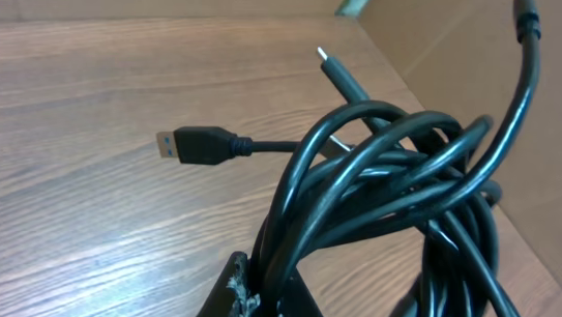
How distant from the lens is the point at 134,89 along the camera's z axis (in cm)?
50.8

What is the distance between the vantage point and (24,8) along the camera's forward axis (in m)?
0.477

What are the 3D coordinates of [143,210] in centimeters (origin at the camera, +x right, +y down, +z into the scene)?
(-17.6, 6.7, 42.3)

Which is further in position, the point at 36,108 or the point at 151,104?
the point at 151,104

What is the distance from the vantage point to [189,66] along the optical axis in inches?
22.68

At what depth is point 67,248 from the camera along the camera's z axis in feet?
1.211

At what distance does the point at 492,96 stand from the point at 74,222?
75.3cm

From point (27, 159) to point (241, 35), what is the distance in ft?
1.432

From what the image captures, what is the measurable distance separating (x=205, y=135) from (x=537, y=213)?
2.453ft

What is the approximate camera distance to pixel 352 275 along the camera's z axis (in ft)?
1.630

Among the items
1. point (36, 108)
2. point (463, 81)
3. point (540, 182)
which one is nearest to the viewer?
point (36, 108)

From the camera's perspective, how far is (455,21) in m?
0.702

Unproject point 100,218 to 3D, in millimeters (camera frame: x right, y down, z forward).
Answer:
(-218, 72, 399)

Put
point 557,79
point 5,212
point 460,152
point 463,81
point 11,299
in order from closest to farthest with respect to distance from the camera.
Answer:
point 460,152, point 11,299, point 5,212, point 557,79, point 463,81

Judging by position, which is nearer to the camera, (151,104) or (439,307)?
(439,307)

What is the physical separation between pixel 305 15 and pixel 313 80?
216 millimetres

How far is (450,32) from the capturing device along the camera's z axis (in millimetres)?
715

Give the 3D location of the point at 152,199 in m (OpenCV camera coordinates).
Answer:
(-0.169, 0.053, 0.435)

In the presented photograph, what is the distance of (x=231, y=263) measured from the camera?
83mm

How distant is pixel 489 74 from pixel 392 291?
47.1cm

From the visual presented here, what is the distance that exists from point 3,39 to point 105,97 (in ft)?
0.542

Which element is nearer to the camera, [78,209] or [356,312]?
[78,209]

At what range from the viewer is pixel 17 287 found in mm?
334
